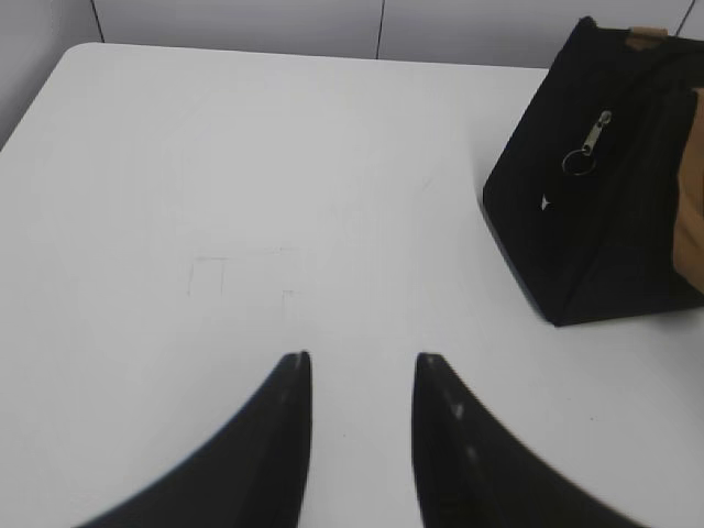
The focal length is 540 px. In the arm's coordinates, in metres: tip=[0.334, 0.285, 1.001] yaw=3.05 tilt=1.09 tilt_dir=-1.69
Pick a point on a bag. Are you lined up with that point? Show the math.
Bag: at (594, 220)
Spot straight below the gripper: below the picture
Offset right in the picture ~ 0.166 m
Offset up in the picture ~ 0.205 m
Picture right, in the arm's axes = (cos(yaw), sin(yaw)) = (cos(3.05), sin(3.05)) = (-0.996, 0.091)
Picture up, in the arm's axes = (-sin(yaw), cos(yaw)) = (-0.091, -0.996)
Move = offset right * picture right + offset up * picture up = 0.166 * (-0.996, 0.091) + 0.205 * (-0.091, -0.996) = (-0.184, -0.189) m
Goal = tip + move = (0.334, 0.285) + (-0.184, -0.189) = (0.150, 0.096) m
Distance to move = sqrt((-0.184)**2 + (-0.189)**2) = 0.264 m
Lined up (within 0.02 m)? 0.264 >= 0.02, so no
